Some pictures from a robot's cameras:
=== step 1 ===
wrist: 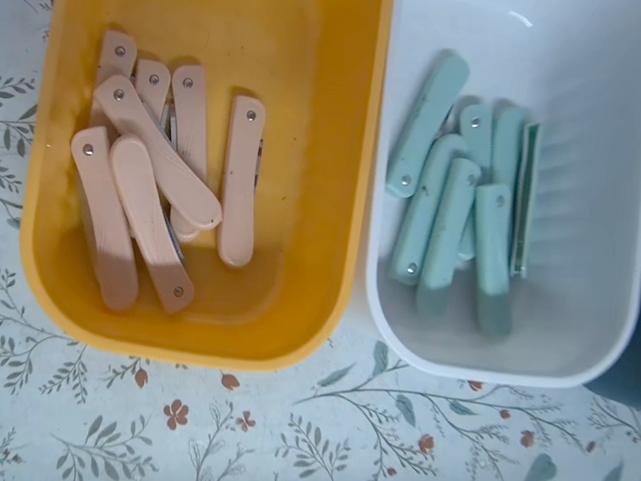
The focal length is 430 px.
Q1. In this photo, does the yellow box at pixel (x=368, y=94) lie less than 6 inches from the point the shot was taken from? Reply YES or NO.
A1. NO.

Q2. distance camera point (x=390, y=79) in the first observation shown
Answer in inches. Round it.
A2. 10 inches.

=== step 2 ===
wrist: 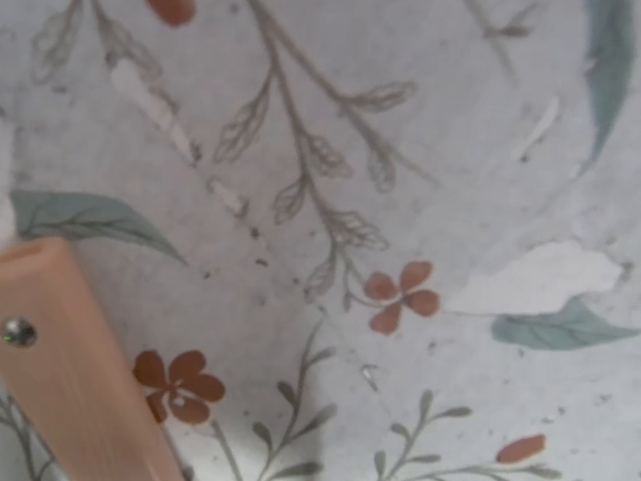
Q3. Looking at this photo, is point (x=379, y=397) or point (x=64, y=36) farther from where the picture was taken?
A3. Point (x=379, y=397).

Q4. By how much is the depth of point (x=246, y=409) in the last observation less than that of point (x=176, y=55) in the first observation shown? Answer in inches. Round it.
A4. 7 inches.

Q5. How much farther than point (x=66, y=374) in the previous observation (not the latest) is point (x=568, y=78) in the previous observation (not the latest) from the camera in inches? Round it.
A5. 5 inches.

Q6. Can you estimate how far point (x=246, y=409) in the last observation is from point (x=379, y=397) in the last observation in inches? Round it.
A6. 1 inch.

